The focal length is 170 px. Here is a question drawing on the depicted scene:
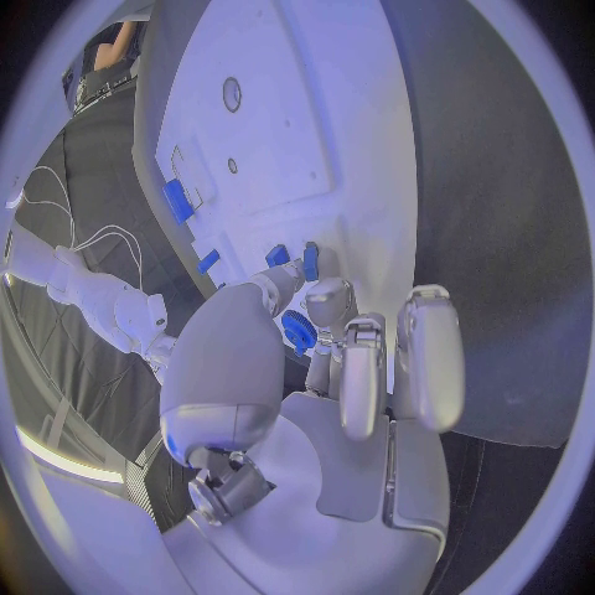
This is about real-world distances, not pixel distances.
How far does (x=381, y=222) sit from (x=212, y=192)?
0.614ft

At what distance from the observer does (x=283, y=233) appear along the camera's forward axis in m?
0.15

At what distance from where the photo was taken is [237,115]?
95mm

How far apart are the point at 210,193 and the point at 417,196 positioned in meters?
0.21

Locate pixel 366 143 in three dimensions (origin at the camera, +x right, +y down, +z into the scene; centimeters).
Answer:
(3.6, -6.9, 7.4)

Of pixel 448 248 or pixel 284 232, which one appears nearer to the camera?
pixel 448 248

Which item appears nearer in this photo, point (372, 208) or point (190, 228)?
point (372, 208)

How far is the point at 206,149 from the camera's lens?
13.8 centimetres

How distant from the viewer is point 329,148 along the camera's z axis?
0.280 feet

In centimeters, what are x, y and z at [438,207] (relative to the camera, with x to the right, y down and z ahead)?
(8.0, -4.3, 7.4)

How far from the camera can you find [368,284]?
130 millimetres

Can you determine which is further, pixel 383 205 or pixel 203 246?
pixel 203 246

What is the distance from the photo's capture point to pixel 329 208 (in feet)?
0.36

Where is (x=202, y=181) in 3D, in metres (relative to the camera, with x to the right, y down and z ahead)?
(-0.116, -0.112, 0.161)

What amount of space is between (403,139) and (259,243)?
0.500 ft

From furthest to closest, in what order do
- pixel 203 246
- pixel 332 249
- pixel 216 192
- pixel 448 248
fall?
pixel 203 246, pixel 216 192, pixel 332 249, pixel 448 248

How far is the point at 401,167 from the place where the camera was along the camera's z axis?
0.07 meters

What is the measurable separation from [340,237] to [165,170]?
34.1cm

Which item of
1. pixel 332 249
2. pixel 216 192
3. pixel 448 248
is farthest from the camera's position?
pixel 216 192

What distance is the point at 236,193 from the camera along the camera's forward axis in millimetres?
149

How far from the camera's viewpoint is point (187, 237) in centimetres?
36.3
